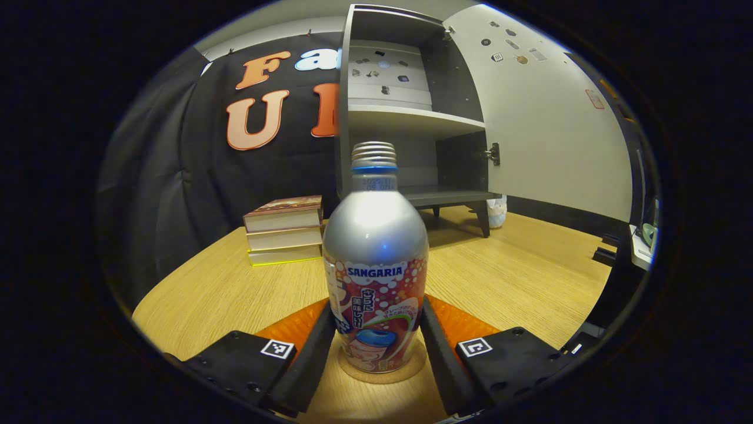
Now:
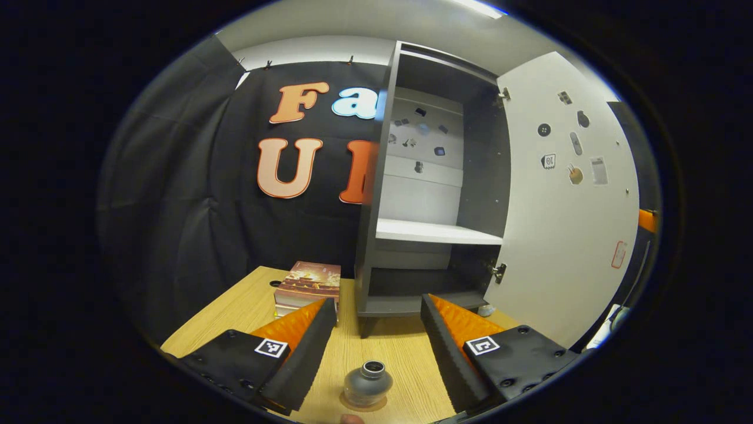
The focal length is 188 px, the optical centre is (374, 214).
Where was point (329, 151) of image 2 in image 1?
[296, 97]
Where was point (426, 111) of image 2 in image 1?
[384, 52]
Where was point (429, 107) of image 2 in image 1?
[387, 50]
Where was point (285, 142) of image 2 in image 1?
[252, 100]
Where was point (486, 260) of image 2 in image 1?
[475, 150]
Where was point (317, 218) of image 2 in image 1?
[291, 160]
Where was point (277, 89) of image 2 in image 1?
[241, 65]
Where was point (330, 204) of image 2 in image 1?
[302, 141]
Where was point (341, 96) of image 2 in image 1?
[303, 57]
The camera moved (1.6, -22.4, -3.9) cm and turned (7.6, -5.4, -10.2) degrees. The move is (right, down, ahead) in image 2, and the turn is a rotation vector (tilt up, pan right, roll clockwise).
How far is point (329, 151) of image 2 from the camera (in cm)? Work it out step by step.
Same point in image 1: (296, 97)
Lens distortion: too large to triangulate
Estimated depth ≈ 74.9 cm
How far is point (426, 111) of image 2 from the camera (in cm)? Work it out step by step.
Same point in image 1: (384, 52)
Lens distortion: too large to triangulate
Estimated depth ≈ 63.0 cm
